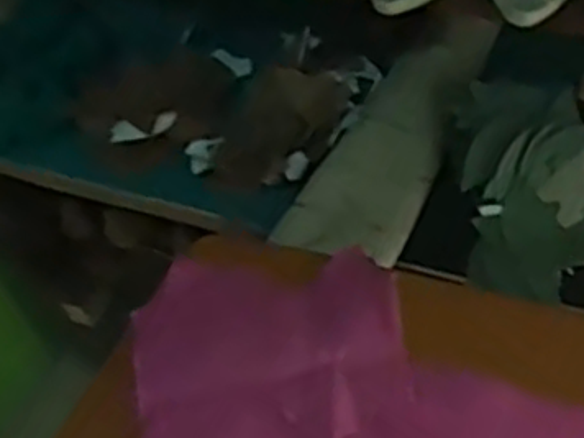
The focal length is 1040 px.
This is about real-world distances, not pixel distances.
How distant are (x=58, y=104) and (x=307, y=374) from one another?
1.790 feet

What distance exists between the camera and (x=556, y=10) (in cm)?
83.0

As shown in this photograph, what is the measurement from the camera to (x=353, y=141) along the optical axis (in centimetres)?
106.0

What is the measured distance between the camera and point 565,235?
970mm

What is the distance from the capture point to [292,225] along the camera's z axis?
3.418 ft

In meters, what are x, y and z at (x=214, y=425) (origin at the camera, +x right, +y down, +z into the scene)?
(-0.059, 0.158, 0.822)

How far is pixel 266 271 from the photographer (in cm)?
89.3

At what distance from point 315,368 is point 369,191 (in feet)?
0.894

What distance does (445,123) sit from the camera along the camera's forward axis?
3.476ft

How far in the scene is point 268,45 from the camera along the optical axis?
121.8 cm

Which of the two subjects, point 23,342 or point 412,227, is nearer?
point 412,227

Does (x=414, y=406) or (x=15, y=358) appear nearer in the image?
(x=414, y=406)

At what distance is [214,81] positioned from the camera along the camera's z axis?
1.221 meters

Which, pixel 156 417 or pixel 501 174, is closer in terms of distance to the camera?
pixel 156 417

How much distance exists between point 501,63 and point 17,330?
29.86 inches

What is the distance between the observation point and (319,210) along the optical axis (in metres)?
1.052

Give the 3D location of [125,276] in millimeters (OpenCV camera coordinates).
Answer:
(-240, 82, 1553)

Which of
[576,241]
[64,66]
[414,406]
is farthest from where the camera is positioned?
[64,66]

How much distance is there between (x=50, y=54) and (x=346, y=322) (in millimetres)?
597

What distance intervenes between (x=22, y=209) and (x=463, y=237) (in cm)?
59.5

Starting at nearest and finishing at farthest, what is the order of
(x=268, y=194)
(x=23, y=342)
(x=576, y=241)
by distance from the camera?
1. (x=576, y=241)
2. (x=268, y=194)
3. (x=23, y=342)

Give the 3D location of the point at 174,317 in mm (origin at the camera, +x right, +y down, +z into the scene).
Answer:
(-96, 81, 882)

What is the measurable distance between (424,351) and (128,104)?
555 mm
